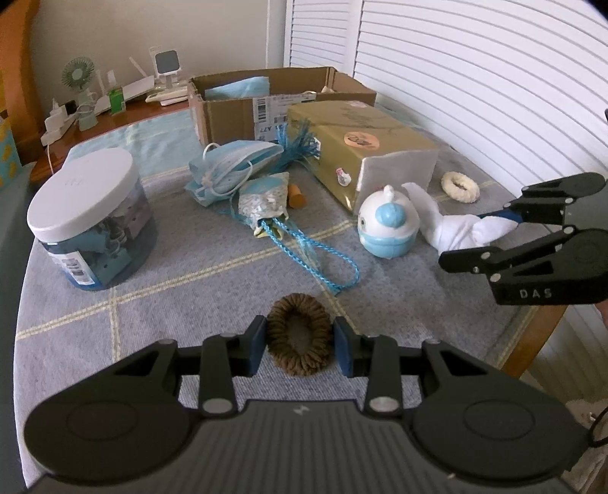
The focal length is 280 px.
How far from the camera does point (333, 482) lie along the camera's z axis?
0.124 ft

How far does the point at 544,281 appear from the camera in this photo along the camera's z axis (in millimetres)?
104

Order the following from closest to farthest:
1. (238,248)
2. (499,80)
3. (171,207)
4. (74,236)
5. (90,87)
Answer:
(74,236) < (238,248) < (171,207) < (499,80) < (90,87)

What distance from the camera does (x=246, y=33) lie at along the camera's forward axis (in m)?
0.750

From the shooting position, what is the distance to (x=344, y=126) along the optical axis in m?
0.232

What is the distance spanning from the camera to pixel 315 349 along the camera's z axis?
14.3 cm

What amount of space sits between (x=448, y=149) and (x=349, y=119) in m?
0.203

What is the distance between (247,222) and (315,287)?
0.252ft

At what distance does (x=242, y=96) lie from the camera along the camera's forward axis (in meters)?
0.308

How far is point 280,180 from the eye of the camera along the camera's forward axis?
0.235m

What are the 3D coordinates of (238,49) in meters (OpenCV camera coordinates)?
(-0.221, -0.720, 0.786)

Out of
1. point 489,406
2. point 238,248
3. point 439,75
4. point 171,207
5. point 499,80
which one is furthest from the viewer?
point 439,75

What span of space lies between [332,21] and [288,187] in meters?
0.637

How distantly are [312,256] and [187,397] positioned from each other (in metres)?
0.129

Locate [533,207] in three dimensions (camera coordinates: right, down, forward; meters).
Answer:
(0.182, -0.038, 0.165)

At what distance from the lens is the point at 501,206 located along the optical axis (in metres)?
0.274

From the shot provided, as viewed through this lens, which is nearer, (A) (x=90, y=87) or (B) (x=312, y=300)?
(B) (x=312, y=300)

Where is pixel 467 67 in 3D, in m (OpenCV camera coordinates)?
(0.248, -0.282, 0.300)

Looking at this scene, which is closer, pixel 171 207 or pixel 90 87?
pixel 171 207

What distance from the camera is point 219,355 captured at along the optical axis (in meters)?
0.085

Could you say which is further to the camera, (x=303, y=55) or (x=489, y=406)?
(x=303, y=55)

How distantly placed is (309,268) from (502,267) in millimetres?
131

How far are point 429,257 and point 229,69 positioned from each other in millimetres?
974
